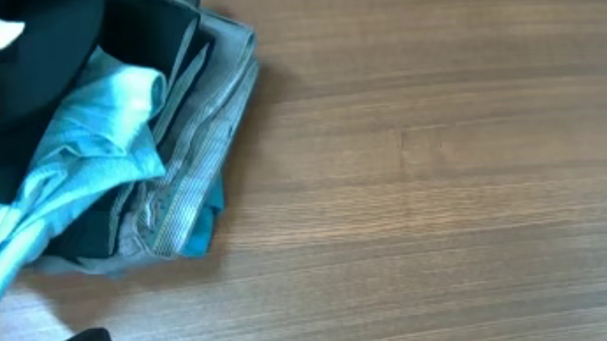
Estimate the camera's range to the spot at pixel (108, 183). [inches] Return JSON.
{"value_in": 15.5}
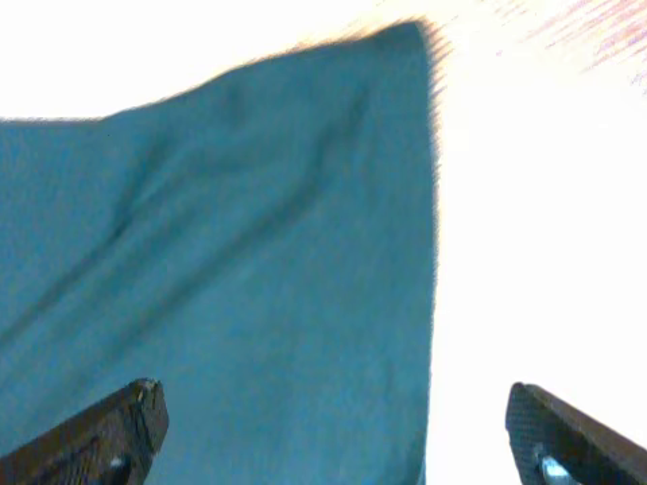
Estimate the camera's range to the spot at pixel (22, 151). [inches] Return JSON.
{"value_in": 9.6}
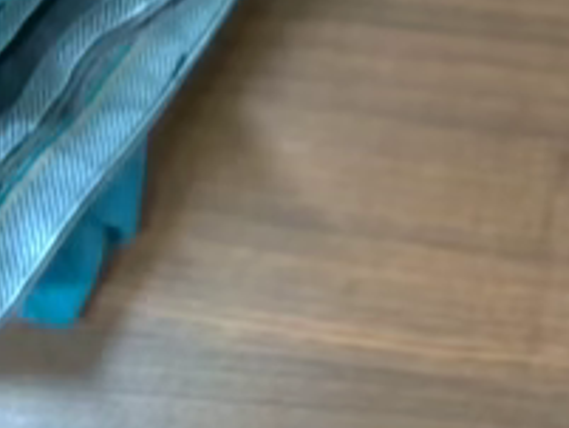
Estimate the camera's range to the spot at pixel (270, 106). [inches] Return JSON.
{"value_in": 15.2}
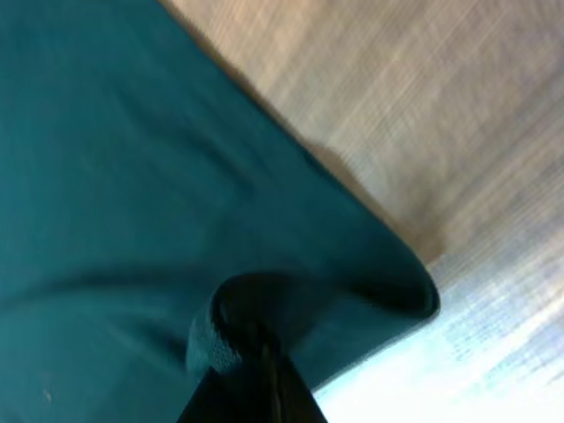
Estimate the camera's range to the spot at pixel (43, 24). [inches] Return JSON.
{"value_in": 8.7}
